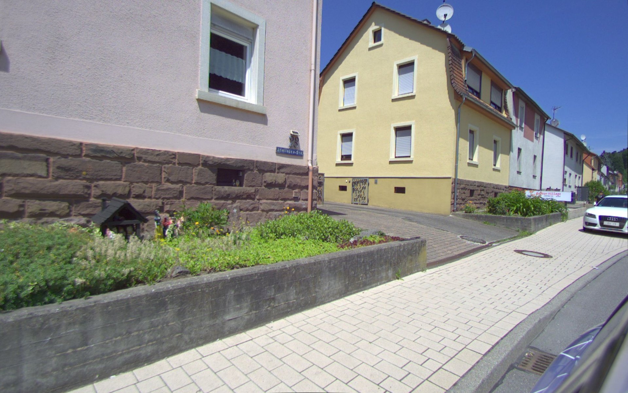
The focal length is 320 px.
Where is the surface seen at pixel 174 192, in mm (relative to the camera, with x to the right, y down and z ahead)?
(-2234, -6, 5379)

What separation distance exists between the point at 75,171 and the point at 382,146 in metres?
13.3

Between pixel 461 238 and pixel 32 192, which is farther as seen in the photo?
pixel 461 238

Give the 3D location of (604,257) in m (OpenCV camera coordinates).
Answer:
(6.98, 1.48, 7.68)

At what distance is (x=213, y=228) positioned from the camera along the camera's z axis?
499 centimetres

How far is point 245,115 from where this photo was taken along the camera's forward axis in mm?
6379

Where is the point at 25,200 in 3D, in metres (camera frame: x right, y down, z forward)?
(-3.58, 0.10, 4.09)

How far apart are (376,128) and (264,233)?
497 inches

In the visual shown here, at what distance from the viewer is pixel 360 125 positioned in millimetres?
16798

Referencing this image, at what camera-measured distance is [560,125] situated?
32.4 m

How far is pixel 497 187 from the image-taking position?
1726 centimetres

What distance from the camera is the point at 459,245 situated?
794cm

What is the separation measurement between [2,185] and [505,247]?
31.7ft

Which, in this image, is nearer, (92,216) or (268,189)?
(92,216)

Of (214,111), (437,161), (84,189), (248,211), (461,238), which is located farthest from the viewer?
(437,161)

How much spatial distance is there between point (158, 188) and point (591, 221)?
47.0ft

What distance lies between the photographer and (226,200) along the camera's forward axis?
6.06 meters

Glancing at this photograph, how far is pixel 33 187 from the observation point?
4124mm

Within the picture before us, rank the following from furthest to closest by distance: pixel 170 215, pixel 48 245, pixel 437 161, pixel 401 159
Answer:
pixel 401 159, pixel 437 161, pixel 170 215, pixel 48 245

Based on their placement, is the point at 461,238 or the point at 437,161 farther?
the point at 437,161

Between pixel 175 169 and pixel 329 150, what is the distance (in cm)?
1350

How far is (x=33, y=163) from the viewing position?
4.12 meters

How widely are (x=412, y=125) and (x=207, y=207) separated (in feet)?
38.1
